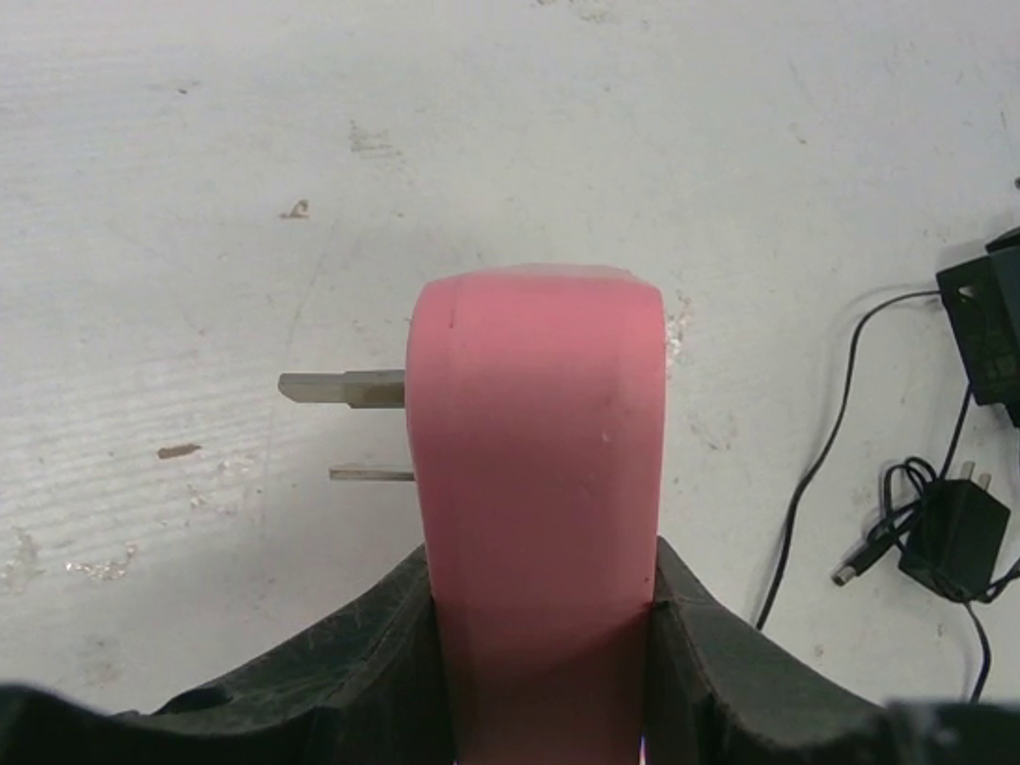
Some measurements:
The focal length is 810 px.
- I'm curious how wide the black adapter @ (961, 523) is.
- roughly 4.5 cm
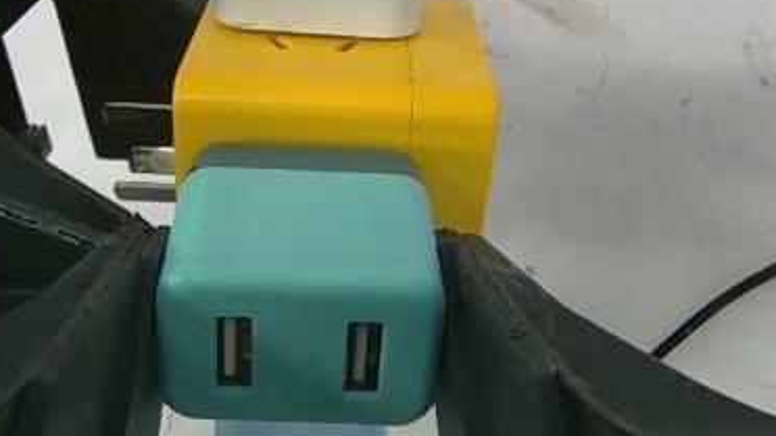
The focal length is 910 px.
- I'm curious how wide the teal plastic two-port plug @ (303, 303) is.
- roughly 3.8 cm
